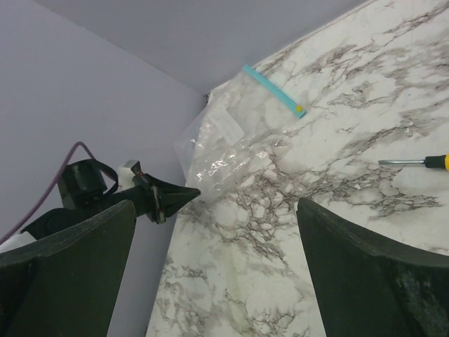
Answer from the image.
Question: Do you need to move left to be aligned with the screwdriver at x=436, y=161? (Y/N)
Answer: N.

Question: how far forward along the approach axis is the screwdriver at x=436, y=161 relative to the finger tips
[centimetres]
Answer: 10.1 cm.

